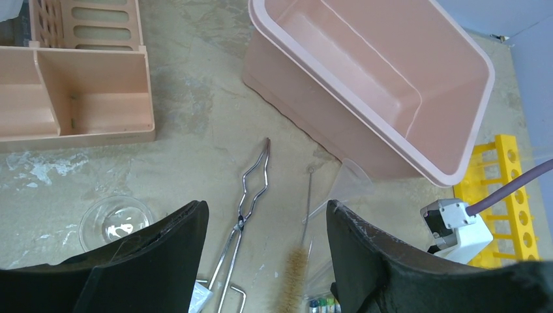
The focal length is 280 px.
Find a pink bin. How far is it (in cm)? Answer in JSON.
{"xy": [369, 68], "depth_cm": 46.2}
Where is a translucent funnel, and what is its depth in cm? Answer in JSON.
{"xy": [352, 186], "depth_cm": 41.2}
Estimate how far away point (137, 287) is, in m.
0.07
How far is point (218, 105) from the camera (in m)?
0.37
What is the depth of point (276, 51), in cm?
27.4
